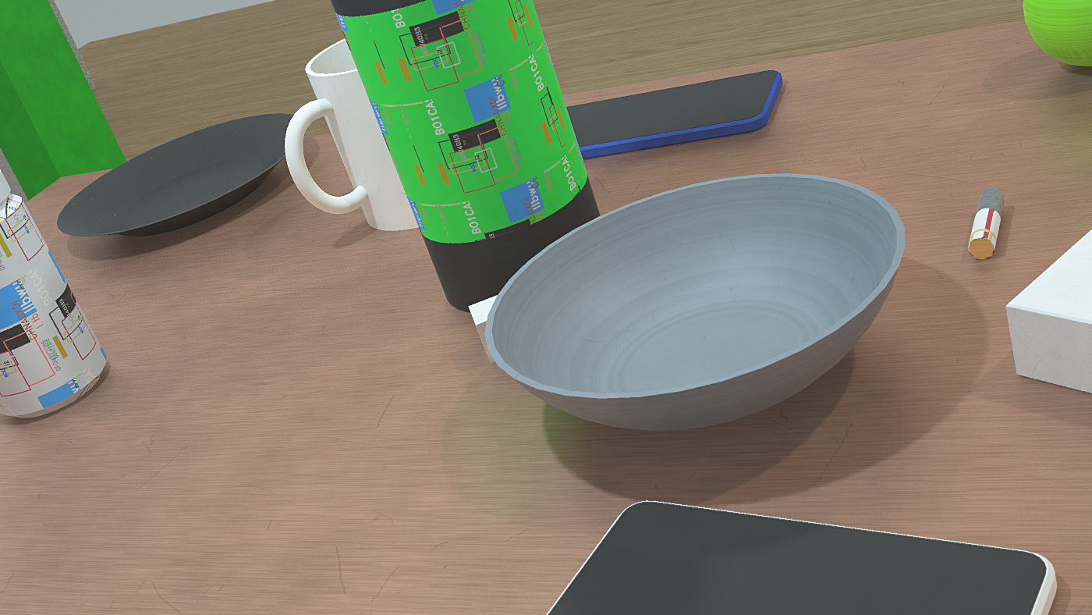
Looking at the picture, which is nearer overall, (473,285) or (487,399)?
(487,399)

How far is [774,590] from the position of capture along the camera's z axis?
402 millimetres

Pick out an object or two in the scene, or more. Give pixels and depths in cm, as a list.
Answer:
- battery [986, 224]: 55.0 cm
- bowl [699, 300]: 57.7 cm

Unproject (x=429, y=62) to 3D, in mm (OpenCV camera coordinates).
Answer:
(-51, -108, 578)

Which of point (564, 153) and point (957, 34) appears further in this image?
point (957, 34)

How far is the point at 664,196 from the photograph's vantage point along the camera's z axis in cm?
59.0

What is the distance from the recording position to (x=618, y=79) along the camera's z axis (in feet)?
11.845

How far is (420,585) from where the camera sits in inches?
18.54

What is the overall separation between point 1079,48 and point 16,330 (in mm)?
553

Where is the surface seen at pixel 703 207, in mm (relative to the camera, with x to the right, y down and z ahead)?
(70, -44, 587)

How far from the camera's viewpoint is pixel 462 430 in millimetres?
555

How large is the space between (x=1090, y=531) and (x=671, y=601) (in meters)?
0.127

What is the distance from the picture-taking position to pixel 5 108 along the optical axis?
9.345ft

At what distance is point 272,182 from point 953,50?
46.1 centimetres

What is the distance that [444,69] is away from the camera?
580 mm

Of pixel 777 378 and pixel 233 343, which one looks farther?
pixel 233 343

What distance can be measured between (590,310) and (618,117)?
256mm

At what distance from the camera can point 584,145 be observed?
2.547ft
